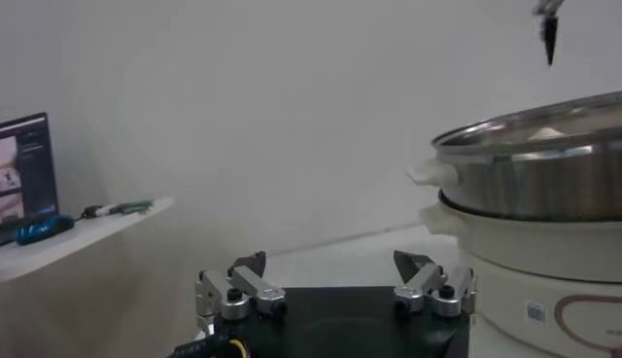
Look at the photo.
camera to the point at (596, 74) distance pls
From the lens, the point at (596, 74) is about 65.4 centimeters away.
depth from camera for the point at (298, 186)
The distance from the camera to the point at (298, 186) is 76.4 centimeters.
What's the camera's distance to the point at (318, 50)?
The camera is separated from the point at (318, 50) by 70.3 centimeters.
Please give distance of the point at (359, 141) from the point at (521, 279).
From the point at (359, 141) to the point at (521, 279) it is 47.1 centimeters.
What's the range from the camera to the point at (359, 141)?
The point at (359, 141) lies at roughly 73.1 centimeters from the camera.
